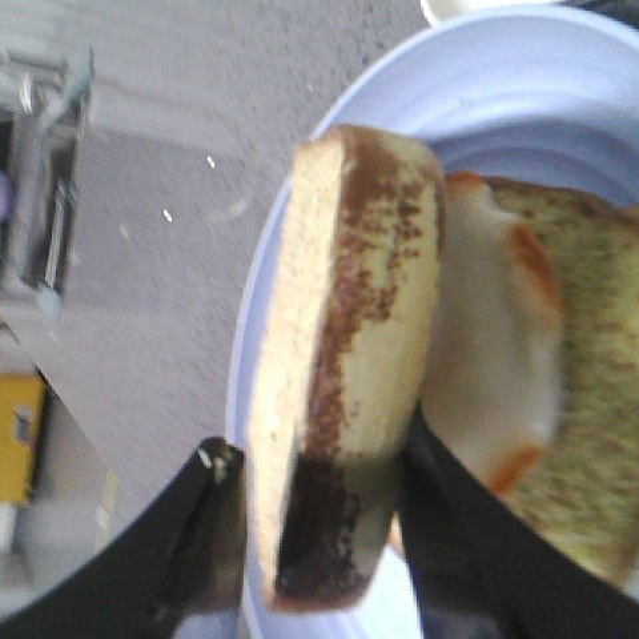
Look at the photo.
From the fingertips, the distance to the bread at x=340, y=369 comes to 3 cm.
